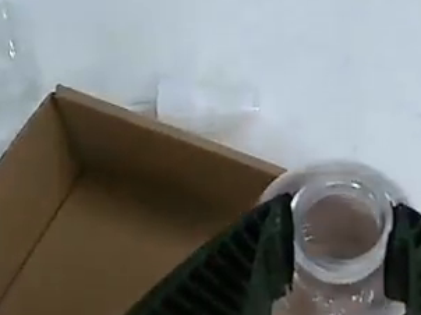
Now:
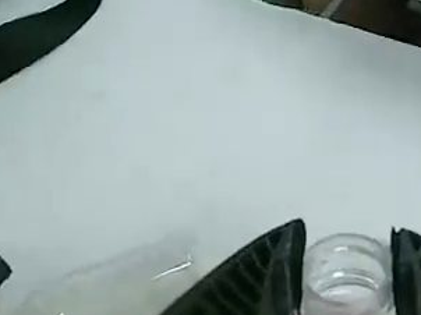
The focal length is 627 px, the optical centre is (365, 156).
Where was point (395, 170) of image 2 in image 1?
[355, 2]
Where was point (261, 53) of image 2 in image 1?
out of view
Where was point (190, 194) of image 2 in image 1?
out of view
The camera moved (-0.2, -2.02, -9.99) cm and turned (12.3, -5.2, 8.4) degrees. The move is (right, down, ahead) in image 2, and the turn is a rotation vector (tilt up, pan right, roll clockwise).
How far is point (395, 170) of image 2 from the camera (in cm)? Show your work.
Same point in image 1: (355, 2)
Lens distortion: small
Corrected for the turn = (355, 2) rotated by (-12.3, 5.2, -8.4) degrees = (399, 138)
Parallax in y = 138 - 170 = -32 px
Pixels from centre = 138 - 156 = -18 px
Depth = (focal length * move down - pixels from centre * move ahead) / parallax = (627 * (-2.02) - (-18) * (-9.99)) / (-32) = (-1266.54 - 179.82) / (-32) = -1446.36 / (-32) = 45.2 cm
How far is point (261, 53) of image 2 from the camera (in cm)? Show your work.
Same point in image 1: out of view, so can't triangulate
Depth by eye ≈ 54.2 cm
